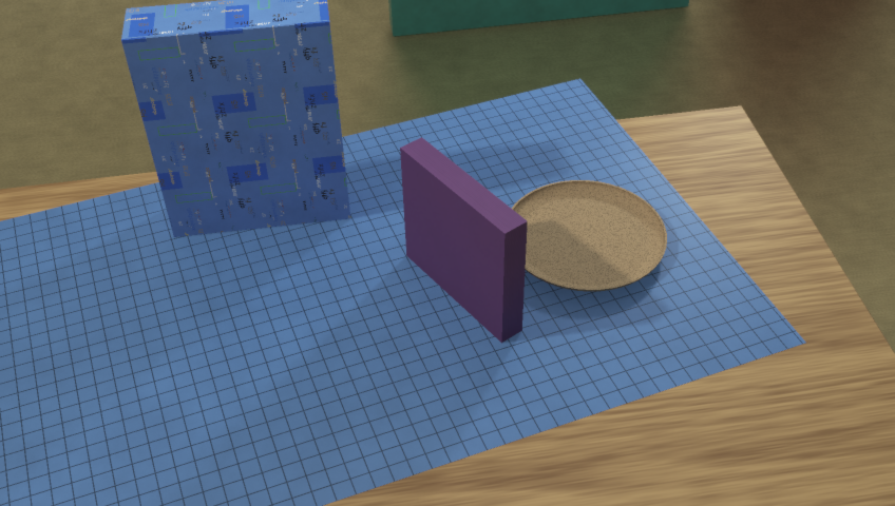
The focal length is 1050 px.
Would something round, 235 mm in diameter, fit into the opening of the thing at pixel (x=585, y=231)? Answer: Nope
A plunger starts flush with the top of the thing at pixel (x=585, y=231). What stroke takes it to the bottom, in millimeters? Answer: 9
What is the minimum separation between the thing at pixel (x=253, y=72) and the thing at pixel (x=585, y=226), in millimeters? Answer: 149
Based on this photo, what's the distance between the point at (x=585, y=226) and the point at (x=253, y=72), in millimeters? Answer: 340
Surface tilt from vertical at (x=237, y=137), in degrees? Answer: 0
